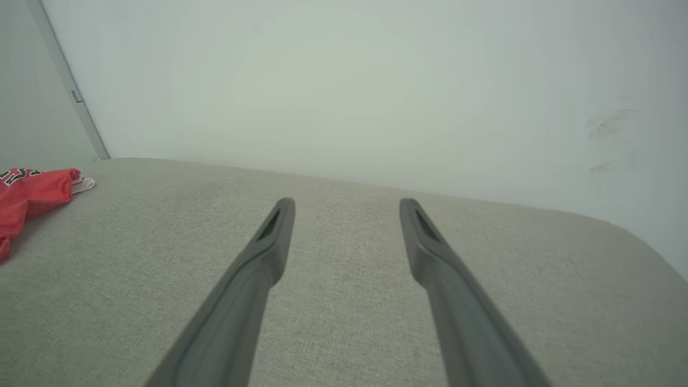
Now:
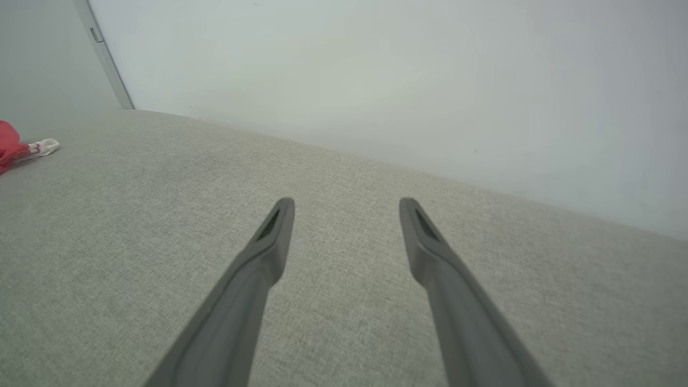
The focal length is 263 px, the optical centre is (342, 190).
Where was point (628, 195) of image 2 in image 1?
[484, 184]
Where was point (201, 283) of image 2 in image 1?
[229, 243]
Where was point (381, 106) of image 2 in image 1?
[323, 141]
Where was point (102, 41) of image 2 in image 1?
[81, 101]
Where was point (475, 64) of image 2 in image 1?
[377, 112]
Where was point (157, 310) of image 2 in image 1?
[209, 257]
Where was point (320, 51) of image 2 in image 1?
[275, 106]
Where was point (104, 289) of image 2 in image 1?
[174, 253]
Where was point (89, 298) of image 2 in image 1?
[167, 258]
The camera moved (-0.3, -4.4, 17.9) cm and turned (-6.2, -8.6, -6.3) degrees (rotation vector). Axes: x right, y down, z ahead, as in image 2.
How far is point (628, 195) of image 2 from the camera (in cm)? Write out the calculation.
Match in image 1: (484, 184)
Lens distortion: too large to triangulate
Depth ~ 36.5 cm
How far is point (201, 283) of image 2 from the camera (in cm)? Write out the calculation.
Match in image 1: (229, 243)
Lens distortion: small
Without the rotation = (229, 243) rotated by (6.2, 8.6, 6.3) degrees = (271, 202)
Shift in y = 202 - 283 = -81 px
Pixels from centre = 202 - 190 = 12 px
Depth = (focal length * move down - pixels from centre * move ahead) / shift = (263 * (-4.4) - 12 * 17.9) / (-81) = (-1157.2 - 214.8) / (-81) = -1372 / (-81) = 16.9 cm
